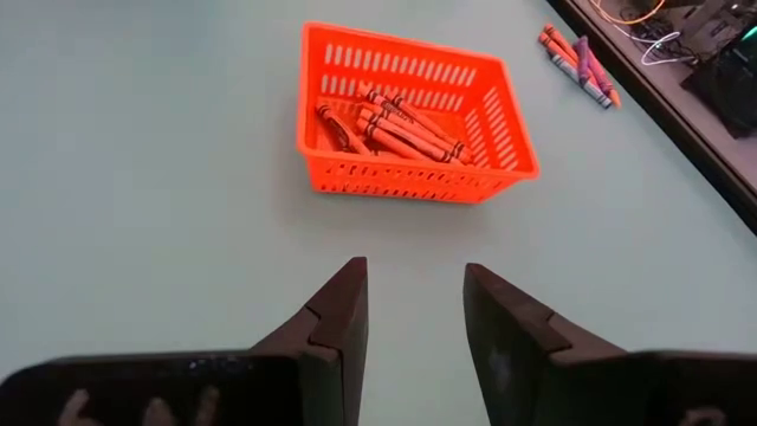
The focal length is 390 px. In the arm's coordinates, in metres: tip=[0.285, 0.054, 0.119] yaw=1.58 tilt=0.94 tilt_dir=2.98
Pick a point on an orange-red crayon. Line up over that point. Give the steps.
Orange-red crayon: pixel (350, 142)
Spot straight below the gripper: (351, 363)
Offset right in the image ≈ -0.010 m
Offset up in the image ≈ 0.142 m
Image right, in the arm's axes = (cos(yaw), sin(yaw)) = (cos(1.58), sin(1.58)) = (-0.009, 1.000)
Image up, in the arm's axes = (-sin(yaw), cos(yaw)) = (-1.000, -0.009)
Move = offset right * image right + offset up * image up = -0.010 * (-0.009, 1.000) + 0.142 * (-1.000, -0.009) = (-0.142, -0.011) m
New position = tip + move = (0.285, 0.054) + (-0.142, -0.011) = (0.143, 0.043) m
Distance to move = sqrt((-0.142)^2 + (-0.011)^2) = 0.142 m
Lined up before moving (within 0.02 m)? 0.142 >= 0.02, so no
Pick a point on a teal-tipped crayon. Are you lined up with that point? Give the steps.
Teal-tipped crayon: pixel (589, 88)
Spot straight below the gripper: (351, 363)
Offset right in the image ≈ 0.233 m
Offset up in the image ≈ 0.276 m
Image right, in the arm's axes = (cos(yaw), sin(yaw)) = (cos(1.58), sin(1.58)) = (-0.009, 1.000)
Image up, in the arm's axes = (-sin(yaw), cos(yaw)) = (-1.000, -0.009)
Move = offset right * image right + offset up * image up = 0.233 * (-0.009, 1.000) + 0.276 * (-1.000, -0.009) = (-0.278, 0.231) m
New position = tip + move = (0.285, 0.054) + (-0.278, 0.231) = (0.007, 0.285) m
Distance to move = sqrt((-0.278)^2 + 0.231^2) = 0.361 m
Lined up (within 0.02 m)? 0.361 >= 0.02, so no
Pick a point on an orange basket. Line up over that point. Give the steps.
Orange basket: pixel (451, 81)
Spot straight below the gripper: (351, 363)
Offset right in the image ≈ 0.063 m
Offset up in the image ≈ 0.204 m
Image right, in the arm's axes = (cos(yaw), sin(yaw)) = (cos(1.58), sin(1.58)) = (-0.009, 1.000)
Image up, in the arm's axes = (-sin(yaw), cos(yaw)) = (-1.000, -0.009)
Move = offset right * image right + offset up * image up = 0.063 * (-0.009, 1.000) + 0.204 * (-1.000, -0.009) = (-0.205, 0.061) m
New position = tip + move = (0.285, 0.054) + (-0.205, 0.061) = (0.080, 0.115) m
Distance to move = sqrt((-0.205)^2 + 0.061^2) = 0.214 m
Lined up before moving (within 0.02 m)? 0.214 >= 0.02, so no
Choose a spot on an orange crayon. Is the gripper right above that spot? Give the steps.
Orange crayon: pixel (429, 147)
Spot straight below the gripper: (351, 363)
Offset right in the image ≈ 0.047 m
Offset up in the image ≈ 0.146 m
Image right, in the arm's axes = (cos(yaw), sin(yaw)) = (cos(1.58), sin(1.58)) = (-0.009, 1.000)
Image up, in the arm's axes = (-sin(yaw), cos(yaw)) = (-1.000, -0.009)
Move = offset right * image right + offset up * image up = 0.047 * (-0.009, 1.000) + 0.146 * (-1.000, -0.009) = (-0.146, 0.046) m
New position = tip + move = (0.285, 0.054) + (-0.146, 0.046) = (0.139, 0.100) m
Distance to move = sqrt((-0.146)^2 + 0.046^2) = 0.153 m
Lined up (within 0.02 m)? 0.153 >= 0.02, so no
